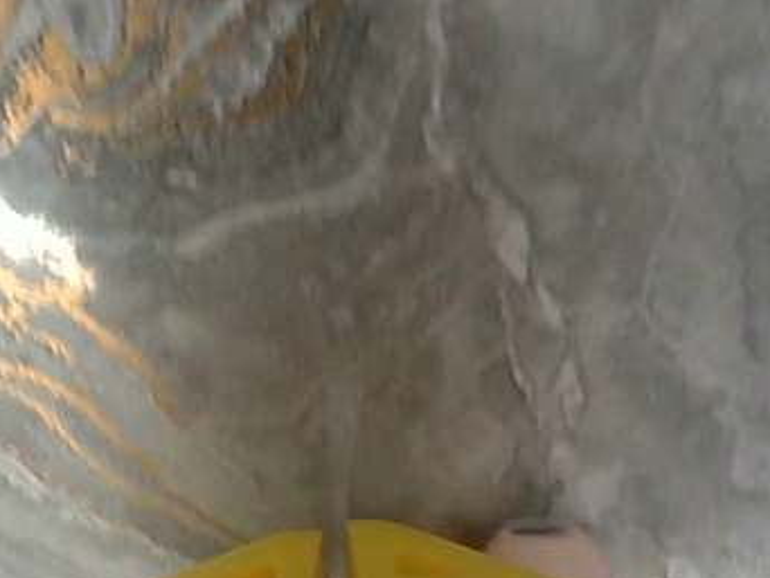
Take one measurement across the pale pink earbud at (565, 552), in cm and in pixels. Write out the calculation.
True span ≈ 1.3 cm
Edge pixels: (503, 531), (612, 569)
Span in pixels = √((612 - 503)² + (569 - 531)²) = 115 px
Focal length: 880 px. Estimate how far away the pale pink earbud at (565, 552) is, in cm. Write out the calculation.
Depth = focal length × true span / span in pixels = 880 × 1.3 / 115 = 9.9 cm
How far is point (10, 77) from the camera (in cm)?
7.3
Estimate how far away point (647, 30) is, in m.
0.071
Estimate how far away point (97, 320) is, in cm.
8.3
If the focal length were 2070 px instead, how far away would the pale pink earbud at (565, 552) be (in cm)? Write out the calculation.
Depth = focal length × true span / span in pixels = 2070 × 1.3 / 115 = 23.4 cm
